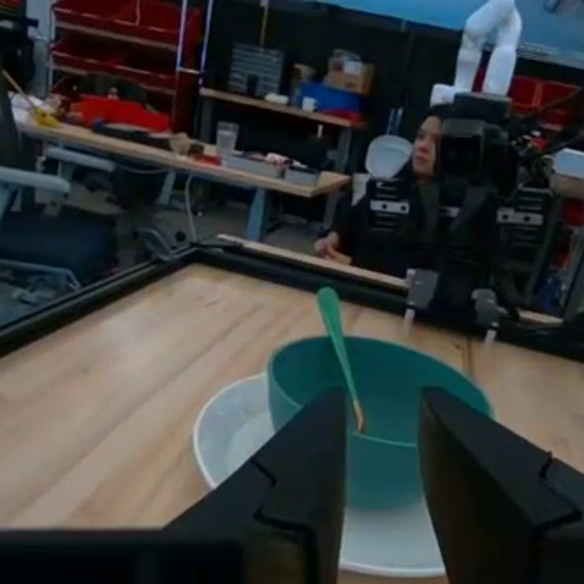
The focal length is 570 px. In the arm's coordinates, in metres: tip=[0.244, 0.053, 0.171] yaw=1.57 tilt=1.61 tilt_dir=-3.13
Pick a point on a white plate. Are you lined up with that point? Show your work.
White plate: at (391, 547)
Spot straight below the gripper: below the image
Error right in the image ≈ 0.062 m
Error up in the image ≈ 0.185 m
Image right, in the arm's axes = (cos(yaw), sin(yaw)) = (cos(1.57), sin(1.57)) = (0.001, 1.000)
Image up, in the arm's axes = (-sin(yaw), cos(yaw)) = (-1.000, 0.001)
Move = error right × image right + error up × image up = 0.062 × (0.001, 1.000) + 0.185 × (-1.000, 0.001) = (-0.185, 0.062) m
Target = tip + move = (0.244, 0.053) + (-0.185, 0.062) = (0.059, 0.115) m
Distance to move = √((-0.185)² + 0.062²) = 0.195 m
Lined up (within 0.02 m)? 0.195 ≥ 0.02, so no
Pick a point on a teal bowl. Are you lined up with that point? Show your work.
Teal bowl: at (394, 370)
Spot straight below the gripper: below the image
Error right in the image ≈ 0.060 m
Error up in the image ≈ 0.308 m
Image right, in the arm's axes = (cos(yaw), sin(yaw)) = (cos(1.57), sin(1.57)) = (0.001, 1.000)
Image up, in the arm's axes = (-sin(yaw), cos(yaw)) = (-1.000, 0.001)
Move = error right × image right + error up × image up = 0.060 × (0.001, 1.000) + 0.308 × (-1.000, 0.001) = (-0.308, 0.060) m
Target = tip + move = (0.244, 0.053) + (-0.308, 0.060) = (-0.064, 0.113) m
Distance to move = √((-0.308)² + 0.060²) = 0.314 m
Lined up (within 0.02 m)? 0.314 ≥ 0.02, so no
